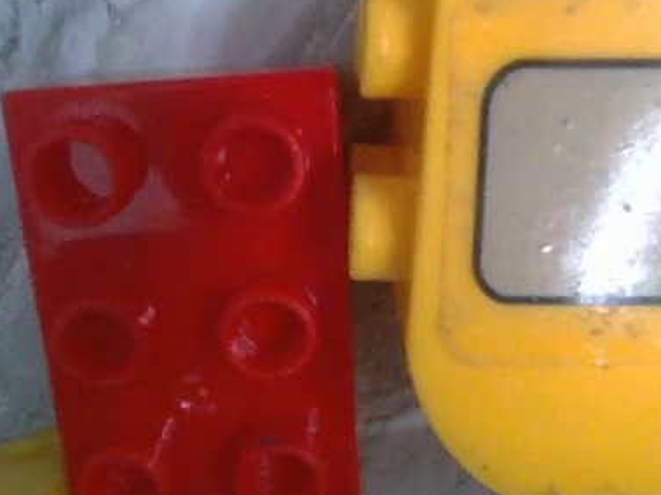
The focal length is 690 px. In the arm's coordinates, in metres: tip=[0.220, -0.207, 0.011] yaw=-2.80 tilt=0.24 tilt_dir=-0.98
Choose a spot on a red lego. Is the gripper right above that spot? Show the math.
Red lego: at (189, 339)
Where the gripper would land: (319, 457)
Error right in the image ≈ -0.011 m
Error up in the image ≈ 0.026 m
Image right, in the arm's axes = (cos(yaw), sin(yaw)) = (cos(-2.80), sin(-2.80)) = (-0.942, -0.335)
Image up, in the arm's axes = (-sin(yaw), cos(yaw)) = (0.335, -0.942)
Move = error right * image right + error up * image up = -0.011 * (-0.942, -0.335) + 0.026 * (0.335, -0.942) = (0.019, -0.021) m
New position = tip + move = (0.220, -0.207) + (0.019, -0.021) = (0.239, -0.228) m
Distance to move = sqrt(0.019^2 + (-0.021)^2) = 0.028 m
Lined up (within 0.02 m)? 0.028 >= 0.02, so no
